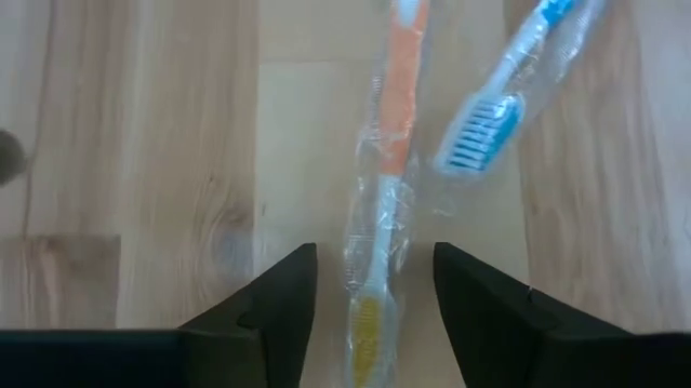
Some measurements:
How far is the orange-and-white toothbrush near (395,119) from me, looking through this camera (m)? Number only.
0.102
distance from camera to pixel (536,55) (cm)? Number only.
10.2
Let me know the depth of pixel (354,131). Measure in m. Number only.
0.102
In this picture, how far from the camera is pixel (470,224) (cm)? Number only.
9.7
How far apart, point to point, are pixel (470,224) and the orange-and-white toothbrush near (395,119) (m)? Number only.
0.037
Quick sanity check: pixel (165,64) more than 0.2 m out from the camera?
No.
